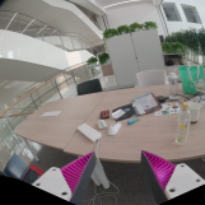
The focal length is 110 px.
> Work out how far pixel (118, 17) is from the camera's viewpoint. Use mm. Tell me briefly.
From the lens, pixel (118, 17) is about 6892 mm away.
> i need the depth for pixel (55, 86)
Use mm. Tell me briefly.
The distance from the camera to pixel (55, 86) is 4435 mm.
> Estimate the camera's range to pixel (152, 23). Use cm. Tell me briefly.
From the viewpoint of this photo, pixel (152, 23) is 242.3 cm away.
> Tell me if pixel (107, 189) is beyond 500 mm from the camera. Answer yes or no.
yes
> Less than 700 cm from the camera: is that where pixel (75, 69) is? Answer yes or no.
yes
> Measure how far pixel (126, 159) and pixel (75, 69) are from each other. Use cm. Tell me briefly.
The estimated distance from pixel (75, 69) to pixel (126, 159) is 483.5 cm.
